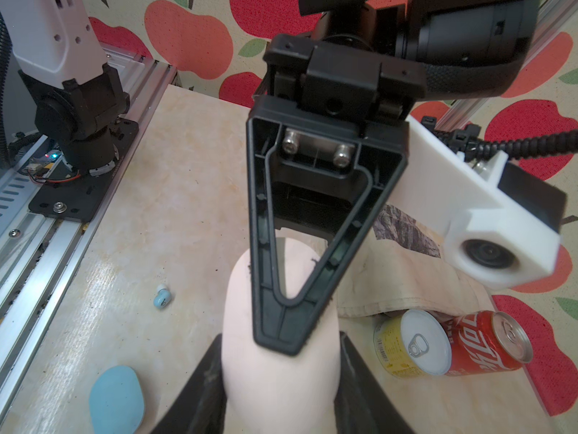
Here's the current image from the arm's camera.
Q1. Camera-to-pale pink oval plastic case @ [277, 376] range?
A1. roughly 7.3 cm

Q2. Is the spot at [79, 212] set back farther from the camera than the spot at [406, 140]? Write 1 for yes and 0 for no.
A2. 1

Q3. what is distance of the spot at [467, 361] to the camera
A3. roughly 33.6 cm

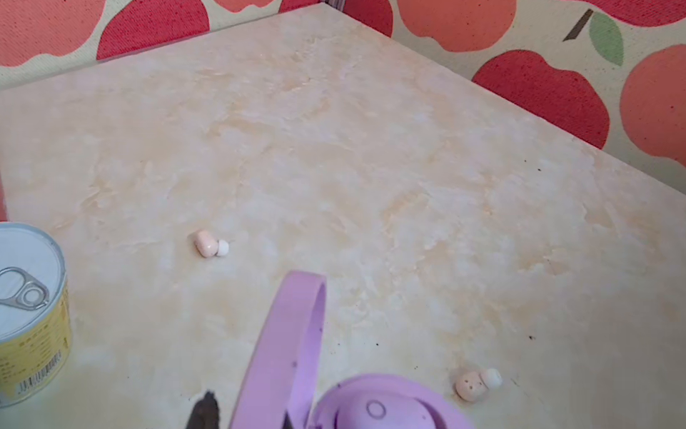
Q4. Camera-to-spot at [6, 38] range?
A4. roughly 42.8 cm

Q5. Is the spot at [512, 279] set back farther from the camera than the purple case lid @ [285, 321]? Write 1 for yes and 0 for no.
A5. 1

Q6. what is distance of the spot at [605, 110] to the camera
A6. roughly 70.6 cm

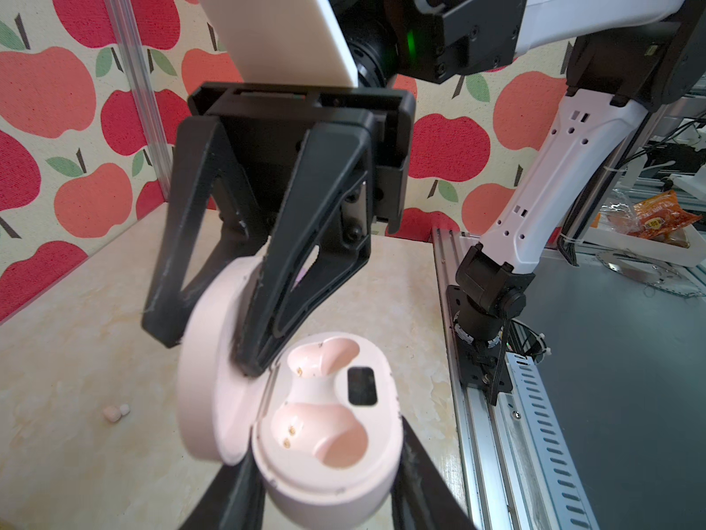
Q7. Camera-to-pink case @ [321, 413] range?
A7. roughly 8.0 cm

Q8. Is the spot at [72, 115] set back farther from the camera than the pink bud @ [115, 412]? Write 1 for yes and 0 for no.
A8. 1

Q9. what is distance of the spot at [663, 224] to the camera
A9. roughly 74.0 cm

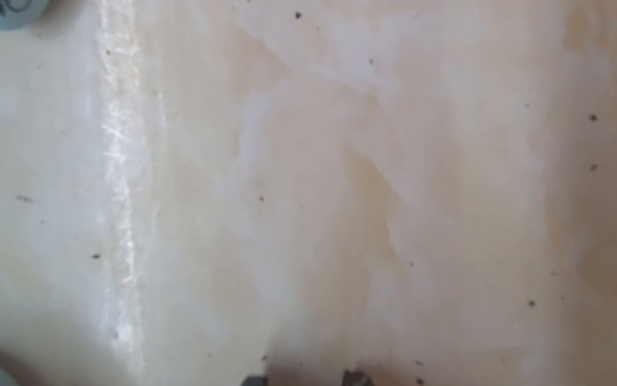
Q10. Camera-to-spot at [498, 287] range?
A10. roughly 9.8 cm

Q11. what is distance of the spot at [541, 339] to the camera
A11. roughly 9.9 cm

